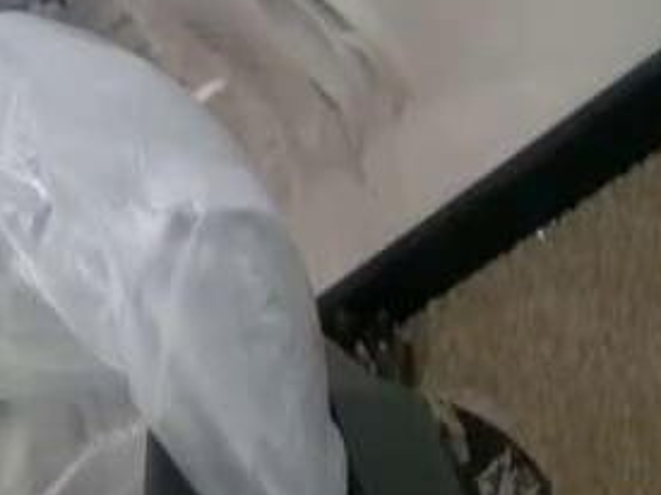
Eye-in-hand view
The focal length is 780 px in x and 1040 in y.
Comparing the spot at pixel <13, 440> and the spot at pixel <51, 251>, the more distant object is the spot at pixel <13, 440>.
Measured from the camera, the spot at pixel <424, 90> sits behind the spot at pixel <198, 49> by 0.141 m.
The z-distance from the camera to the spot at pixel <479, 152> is 0.515 m.
